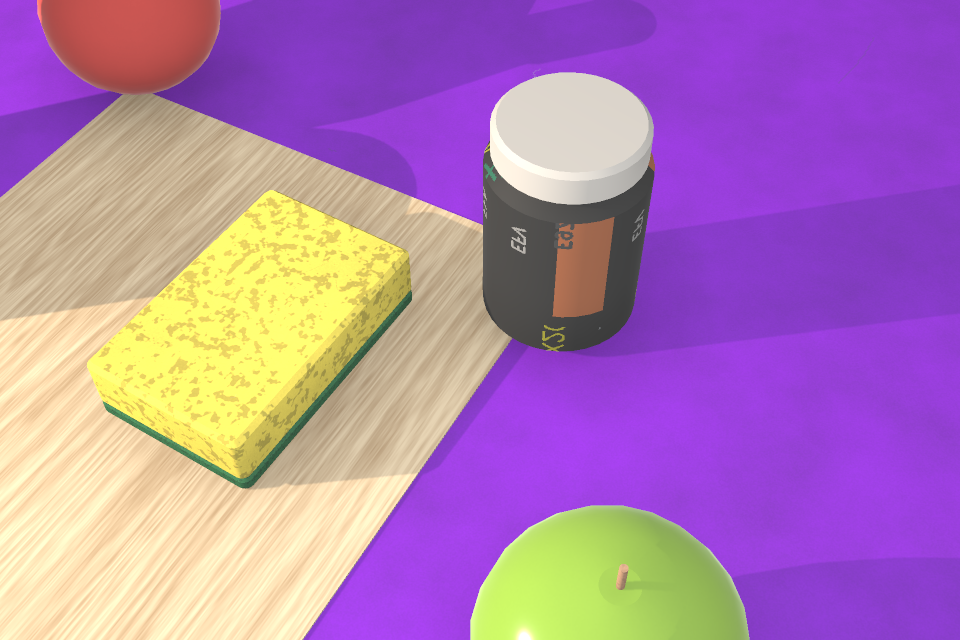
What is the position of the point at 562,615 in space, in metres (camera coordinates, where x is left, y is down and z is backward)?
(-0.022, 0.079, -0.304)

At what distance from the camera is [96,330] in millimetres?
462

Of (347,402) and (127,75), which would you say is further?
(127,75)

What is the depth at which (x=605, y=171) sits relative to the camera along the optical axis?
1.252ft

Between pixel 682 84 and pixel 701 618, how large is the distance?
327 millimetres

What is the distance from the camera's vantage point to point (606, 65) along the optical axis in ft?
1.88

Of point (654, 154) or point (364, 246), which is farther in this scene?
point (654, 154)

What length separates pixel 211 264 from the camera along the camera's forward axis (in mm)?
446

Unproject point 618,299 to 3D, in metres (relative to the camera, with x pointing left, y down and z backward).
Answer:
(-0.053, -0.008, -0.435)

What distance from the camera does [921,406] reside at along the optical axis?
17.26 inches

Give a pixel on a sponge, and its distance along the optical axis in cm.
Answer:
[253, 336], 42.2 cm

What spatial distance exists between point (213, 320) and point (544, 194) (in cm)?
13.6

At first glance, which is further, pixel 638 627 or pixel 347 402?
pixel 347 402

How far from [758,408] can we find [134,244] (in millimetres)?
272

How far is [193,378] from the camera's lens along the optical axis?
410 millimetres

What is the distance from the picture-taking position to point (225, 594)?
0.39 m

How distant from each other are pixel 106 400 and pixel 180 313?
4.3 cm

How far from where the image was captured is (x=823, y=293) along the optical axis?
1.561 feet
